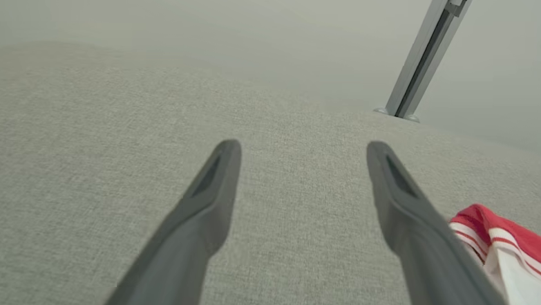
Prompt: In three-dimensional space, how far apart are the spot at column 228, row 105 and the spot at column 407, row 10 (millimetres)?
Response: about 454 millimetres

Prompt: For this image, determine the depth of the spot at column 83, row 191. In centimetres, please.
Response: about 23.7 centimetres

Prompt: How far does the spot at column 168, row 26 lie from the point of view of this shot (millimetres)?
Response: about 696 millimetres

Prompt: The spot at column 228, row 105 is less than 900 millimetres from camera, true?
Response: yes

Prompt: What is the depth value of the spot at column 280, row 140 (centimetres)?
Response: about 32.3 centimetres

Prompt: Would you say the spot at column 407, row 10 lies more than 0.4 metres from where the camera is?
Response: yes

